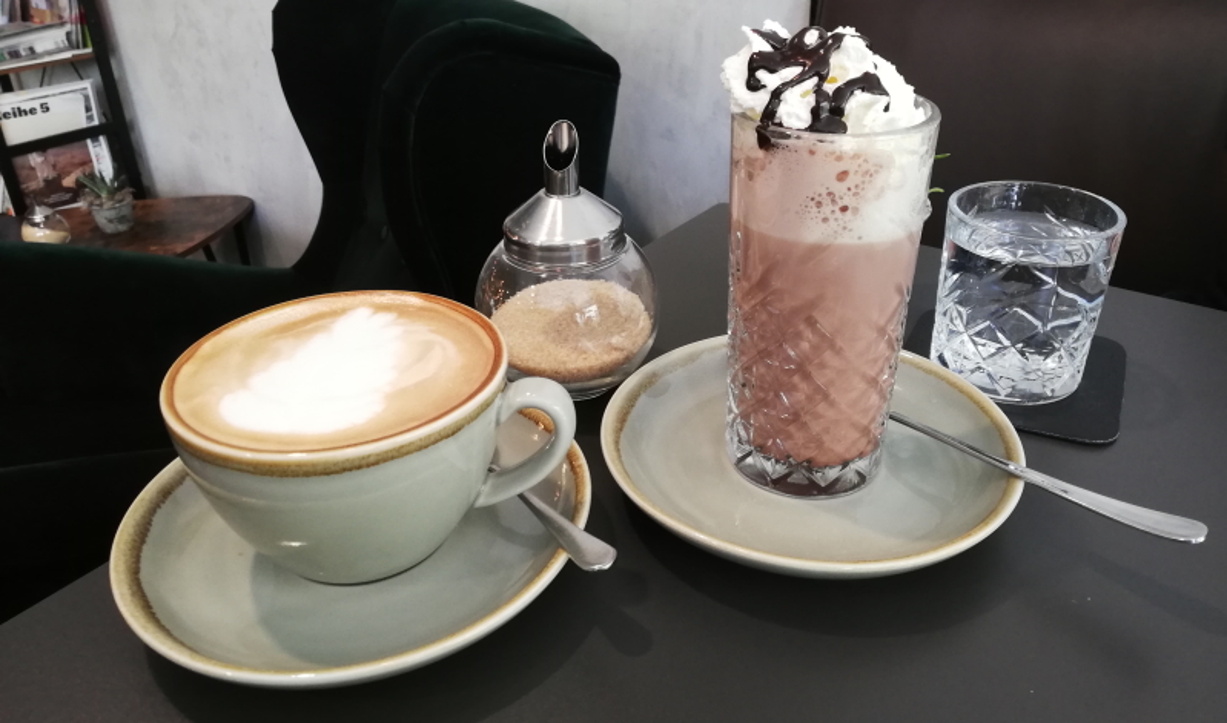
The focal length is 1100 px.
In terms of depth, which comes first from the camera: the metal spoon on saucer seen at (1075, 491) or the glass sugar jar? metal spoon on saucer
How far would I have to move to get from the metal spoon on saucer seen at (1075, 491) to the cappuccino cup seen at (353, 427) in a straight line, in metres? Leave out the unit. 0.257
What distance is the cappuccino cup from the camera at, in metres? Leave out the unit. 0.346
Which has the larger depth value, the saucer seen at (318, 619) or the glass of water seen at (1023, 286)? glass of water
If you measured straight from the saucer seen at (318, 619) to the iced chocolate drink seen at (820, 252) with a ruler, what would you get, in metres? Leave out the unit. 0.212
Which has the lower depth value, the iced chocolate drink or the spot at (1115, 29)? iced chocolate drink
